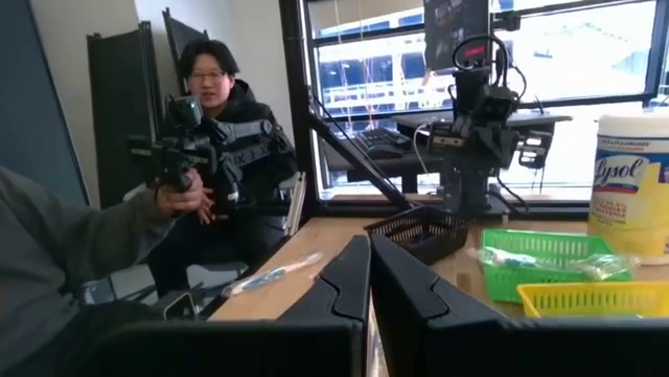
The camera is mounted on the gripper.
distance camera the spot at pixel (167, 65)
2.45 m.
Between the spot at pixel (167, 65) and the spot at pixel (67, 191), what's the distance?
1.19 m.
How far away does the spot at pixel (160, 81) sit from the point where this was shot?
2.46 m.
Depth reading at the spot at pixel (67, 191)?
1.69 m.
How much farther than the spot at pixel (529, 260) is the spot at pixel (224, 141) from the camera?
0.45 m.
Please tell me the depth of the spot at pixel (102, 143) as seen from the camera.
2.30 m.
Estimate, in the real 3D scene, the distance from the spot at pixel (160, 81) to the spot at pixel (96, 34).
0.51 m.
